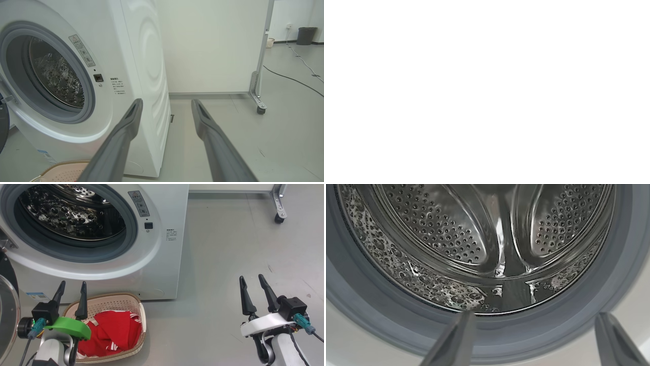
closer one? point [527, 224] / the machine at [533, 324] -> That would be the machine at [533, 324].
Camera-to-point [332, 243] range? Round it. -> Point [332, 243] sits about 31 cm away.
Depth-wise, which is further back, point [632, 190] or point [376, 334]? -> Point [376, 334], it's more distant.
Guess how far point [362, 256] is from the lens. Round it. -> The depth is 35 cm.
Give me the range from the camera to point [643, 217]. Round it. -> I'd say 24 cm.
